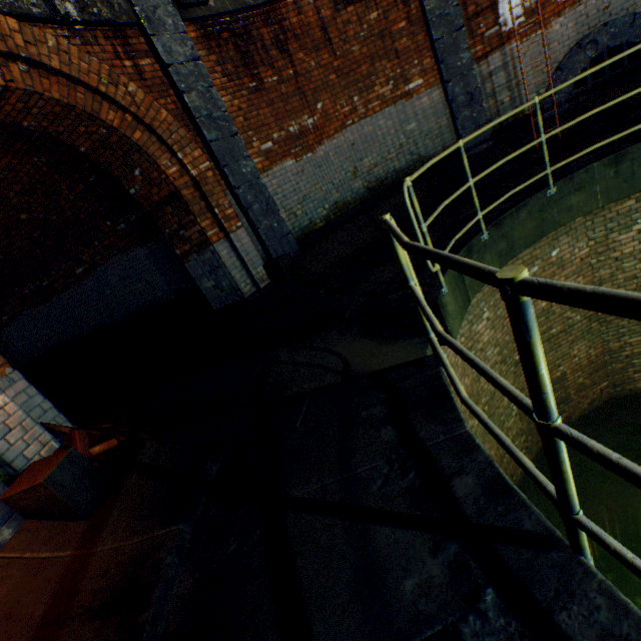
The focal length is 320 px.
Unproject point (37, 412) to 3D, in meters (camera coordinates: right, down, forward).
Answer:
(-2.65, 0.86, 3.00)

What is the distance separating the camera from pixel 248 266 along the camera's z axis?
5.83 metres

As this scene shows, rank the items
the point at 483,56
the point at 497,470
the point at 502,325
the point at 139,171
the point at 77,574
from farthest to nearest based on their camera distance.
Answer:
the point at 483,56 > the point at 502,325 > the point at 139,171 > the point at 77,574 > the point at 497,470

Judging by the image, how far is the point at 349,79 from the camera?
268 inches

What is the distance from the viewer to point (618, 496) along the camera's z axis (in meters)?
8.18

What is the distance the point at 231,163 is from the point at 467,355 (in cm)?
555

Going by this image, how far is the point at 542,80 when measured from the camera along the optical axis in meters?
7.08

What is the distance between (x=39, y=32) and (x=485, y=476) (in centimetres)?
630

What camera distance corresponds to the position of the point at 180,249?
19.0ft

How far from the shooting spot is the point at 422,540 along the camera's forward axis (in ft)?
5.00

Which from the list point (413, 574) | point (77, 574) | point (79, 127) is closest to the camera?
point (413, 574)

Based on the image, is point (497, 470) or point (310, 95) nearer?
point (497, 470)

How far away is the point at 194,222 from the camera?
541 cm

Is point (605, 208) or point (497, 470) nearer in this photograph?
point (497, 470)

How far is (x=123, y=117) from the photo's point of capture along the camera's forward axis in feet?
15.0

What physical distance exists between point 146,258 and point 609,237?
29.3ft

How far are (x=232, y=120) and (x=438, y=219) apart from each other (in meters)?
4.08

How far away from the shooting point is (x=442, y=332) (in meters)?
1.62

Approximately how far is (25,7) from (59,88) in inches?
32.7

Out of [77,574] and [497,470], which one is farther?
[77,574]

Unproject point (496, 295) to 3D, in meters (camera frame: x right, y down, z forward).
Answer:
(2.91, -0.41, 5.31)

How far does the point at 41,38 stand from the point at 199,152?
2.06 metres

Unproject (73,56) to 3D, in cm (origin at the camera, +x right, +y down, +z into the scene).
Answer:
(-312, -334, 405)
